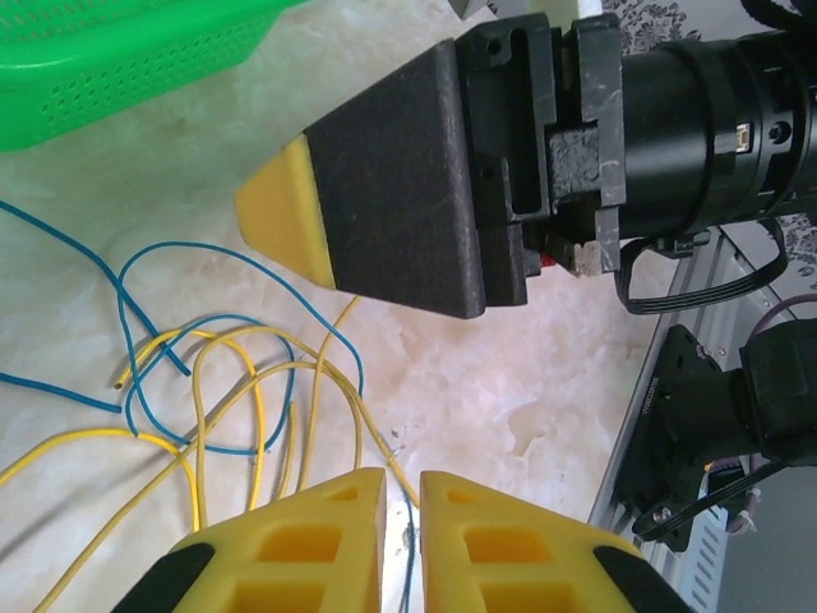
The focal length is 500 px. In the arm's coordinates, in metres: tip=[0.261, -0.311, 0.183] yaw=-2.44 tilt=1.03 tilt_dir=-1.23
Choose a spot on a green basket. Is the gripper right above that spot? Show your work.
Green basket: pixel (81, 60)
Spot straight below the gripper: (211, 535)
Error right in the picture ≈ -0.089 m
Error up in the picture ≈ 0.141 m
Picture right, in the arm's axes = (cos(yaw), sin(yaw)) = (cos(-2.44), sin(-2.44)) = (-0.764, -0.645)
Picture up, in the arm's axes = (-sin(yaw), cos(yaw)) = (0.645, -0.764)
Move = error right × picture right + error up × picture up = -0.089 × (-0.764, -0.645) + 0.141 × (0.645, -0.764) = (0.159, -0.050) m
Target = tip + move = (0.261, -0.311) + (0.159, -0.050) = (0.420, -0.361) m
Distance to move = √(0.159² + (-0.050)²) = 0.167 m
Lined up (within 0.02 m)? 0.167 ≥ 0.02, so no
